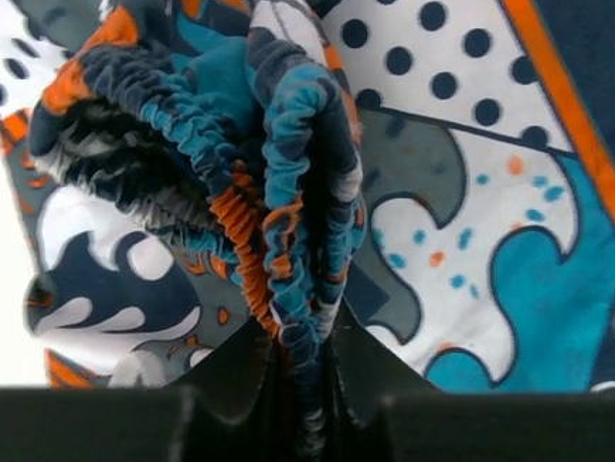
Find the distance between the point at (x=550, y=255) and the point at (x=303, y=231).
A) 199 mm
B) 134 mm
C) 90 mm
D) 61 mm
B)
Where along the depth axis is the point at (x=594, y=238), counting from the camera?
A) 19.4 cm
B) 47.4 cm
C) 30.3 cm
A)
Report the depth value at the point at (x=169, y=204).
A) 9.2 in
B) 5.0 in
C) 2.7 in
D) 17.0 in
B)
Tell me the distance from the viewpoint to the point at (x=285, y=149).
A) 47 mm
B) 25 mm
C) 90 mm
C)
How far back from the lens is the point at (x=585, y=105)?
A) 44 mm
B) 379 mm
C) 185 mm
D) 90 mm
C)
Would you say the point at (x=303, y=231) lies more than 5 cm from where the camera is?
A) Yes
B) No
A)
